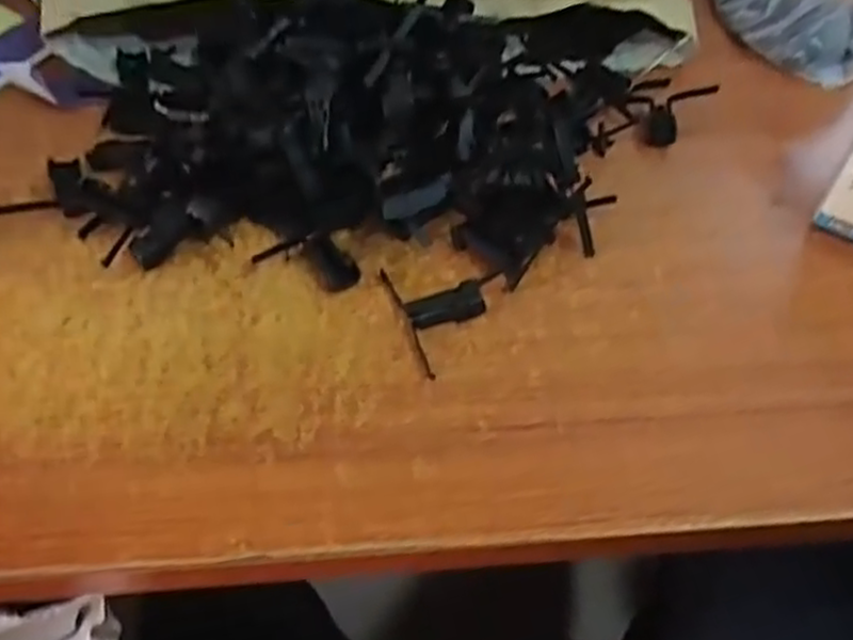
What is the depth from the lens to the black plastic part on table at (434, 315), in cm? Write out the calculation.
Opposite edges: (378, 274), (498, 274)
Actual size parallel to the image plane: about 7.2 cm
Size in pixels = 498 - 378 = 120 px
Focal length: about 770 px
Depth = focal length * actual size / size in pixels = 770 * 7.2 / 120 = 46.2 cm
